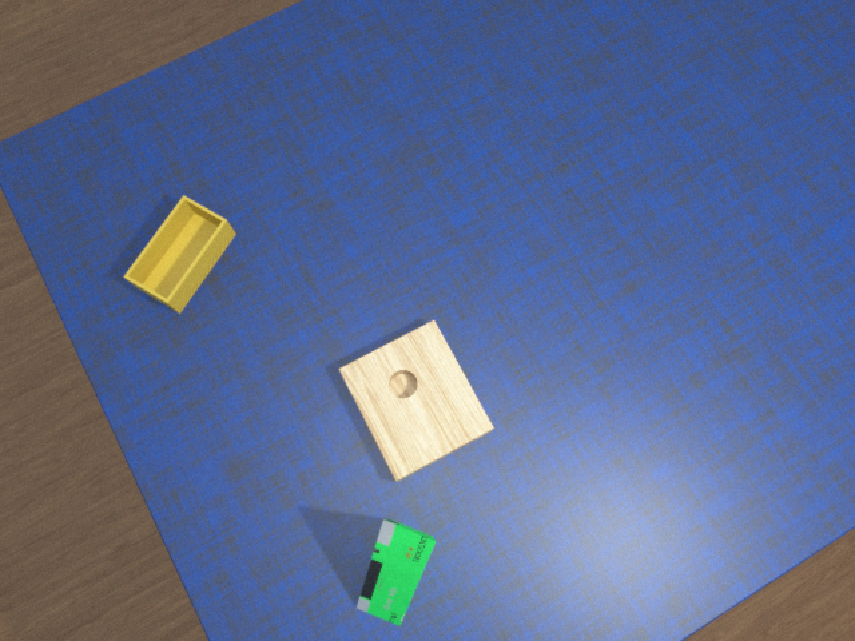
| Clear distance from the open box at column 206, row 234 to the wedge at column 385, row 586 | 297 millimetres |
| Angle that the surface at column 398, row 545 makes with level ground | 58 deg |
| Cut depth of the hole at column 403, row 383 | 20 millimetres |
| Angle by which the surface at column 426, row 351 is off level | 0 deg |
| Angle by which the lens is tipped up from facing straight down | 15 deg |
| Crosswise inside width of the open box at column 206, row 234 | 46 millimetres |
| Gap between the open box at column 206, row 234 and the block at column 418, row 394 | 175 millimetres |
